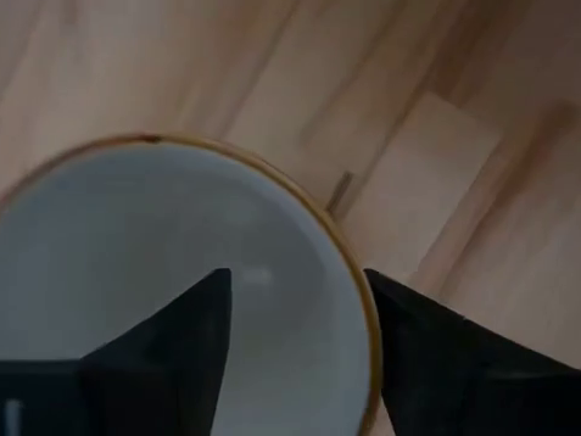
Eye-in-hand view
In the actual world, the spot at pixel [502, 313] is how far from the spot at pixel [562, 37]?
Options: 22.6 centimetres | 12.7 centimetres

12.7 centimetres

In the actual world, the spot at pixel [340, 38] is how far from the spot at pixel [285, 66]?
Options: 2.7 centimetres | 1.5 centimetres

2.7 centimetres

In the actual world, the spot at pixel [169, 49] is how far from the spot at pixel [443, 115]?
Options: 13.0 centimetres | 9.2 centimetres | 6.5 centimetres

13.0 centimetres

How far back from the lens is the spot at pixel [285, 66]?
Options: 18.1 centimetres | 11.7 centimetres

18.1 centimetres

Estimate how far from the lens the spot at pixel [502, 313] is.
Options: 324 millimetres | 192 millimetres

192 millimetres

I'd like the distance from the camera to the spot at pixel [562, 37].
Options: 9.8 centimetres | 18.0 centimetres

18.0 centimetres

